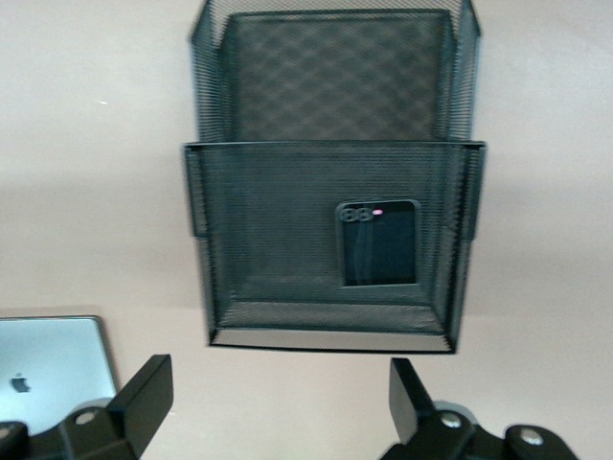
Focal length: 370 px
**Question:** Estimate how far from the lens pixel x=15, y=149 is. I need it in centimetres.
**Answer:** Roughly 48.1 centimetres.

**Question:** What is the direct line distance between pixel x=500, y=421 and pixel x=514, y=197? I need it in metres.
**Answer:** Roughly 0.343 metres.

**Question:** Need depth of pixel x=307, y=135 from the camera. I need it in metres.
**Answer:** Roughly 0.452 metres.

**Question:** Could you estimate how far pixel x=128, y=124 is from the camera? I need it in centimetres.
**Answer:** Roughly 46.2 centimetres.

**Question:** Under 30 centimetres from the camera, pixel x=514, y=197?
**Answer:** Nope.

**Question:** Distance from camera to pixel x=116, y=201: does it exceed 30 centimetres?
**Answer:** Yep.

